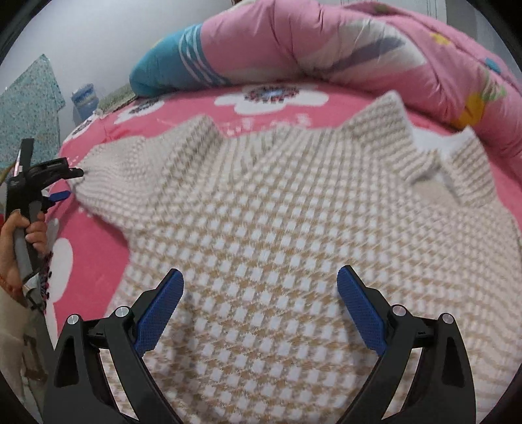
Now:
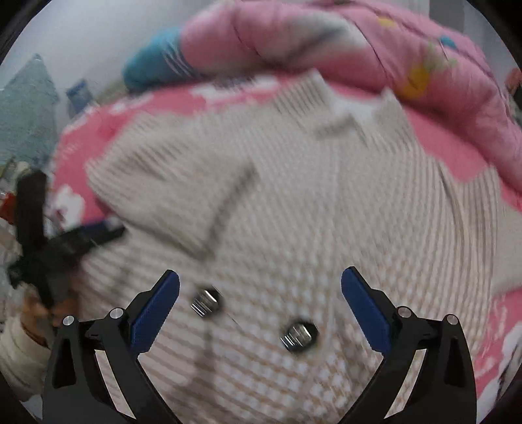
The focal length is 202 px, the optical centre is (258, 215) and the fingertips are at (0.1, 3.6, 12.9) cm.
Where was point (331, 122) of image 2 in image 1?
[416, 161]
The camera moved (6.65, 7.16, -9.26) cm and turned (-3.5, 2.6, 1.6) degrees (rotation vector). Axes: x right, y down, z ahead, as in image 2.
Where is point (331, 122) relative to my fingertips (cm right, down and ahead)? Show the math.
Same point in image 1: (416, 161)
Lens distortion: too large to triangulate
Depth ≈ 24.7 cm
Right of the camera ≈ 10.1 cm
Down from the camera ≈ -13.0 cm
From the fingertips = (right, down, depth) − fingertips = (10.1, -13.0, 24.7) − (0.1, 3.6, 12.9) = (10.0, -16.6, 11.8) cm
Is that point where the fingertips would close? no
